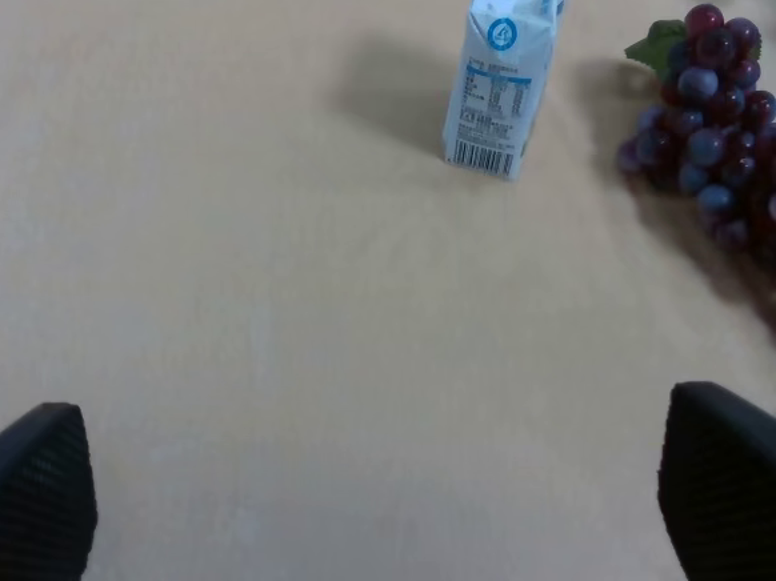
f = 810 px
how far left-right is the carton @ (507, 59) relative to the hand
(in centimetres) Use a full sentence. Centering the tool tip on the carton @ (507, 59) calls for a sideways translation of 7.2 centimetres right.
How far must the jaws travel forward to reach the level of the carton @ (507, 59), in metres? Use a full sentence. The along-axis distance from the fingertips to the carton @ (507, 59) works out to 0.290 metres.
